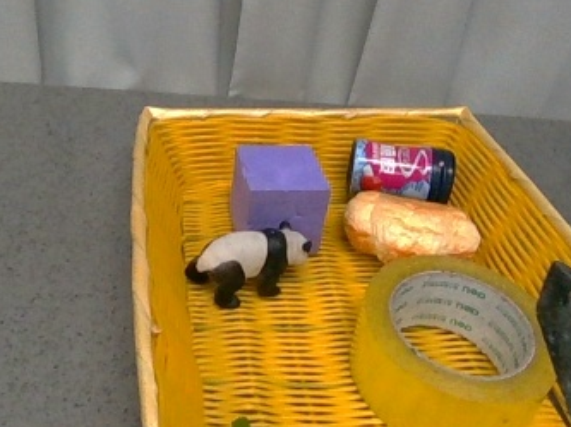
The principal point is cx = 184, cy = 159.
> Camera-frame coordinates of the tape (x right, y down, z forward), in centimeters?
(13.9, 13.4, 36.2)
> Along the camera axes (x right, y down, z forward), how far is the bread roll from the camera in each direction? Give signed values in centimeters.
(14.1, 4.8, 47.5)
